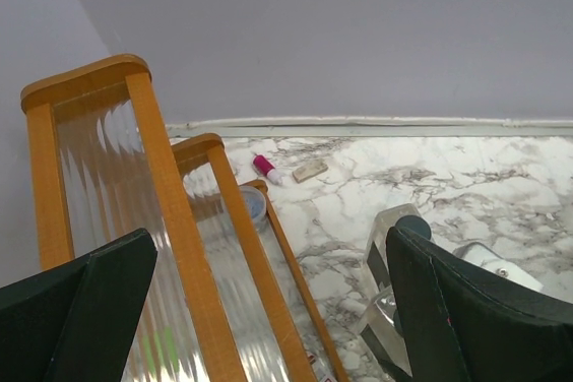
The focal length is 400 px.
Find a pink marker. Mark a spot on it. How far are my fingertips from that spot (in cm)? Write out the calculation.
Where the fingertips would meet: at (269, 235), depth ≈ 14.9 cm
Pink marker: at (263, 166), depth ≈ 62.5 cm
Ahead = object depth − fingertip depth = 62.5 − 14.9 = 47.6 cm
Right of the fingertips ≈ -3.3 cm
Down from the fingertips ≈ -5.0 cm
Distance = √(ahead² + right² + down²) = √(47.6² + (-3.3)² + (-5.0)²) = 48.0 cm
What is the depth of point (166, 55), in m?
0.585
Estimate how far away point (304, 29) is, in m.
0.541
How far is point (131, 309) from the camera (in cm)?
12.6
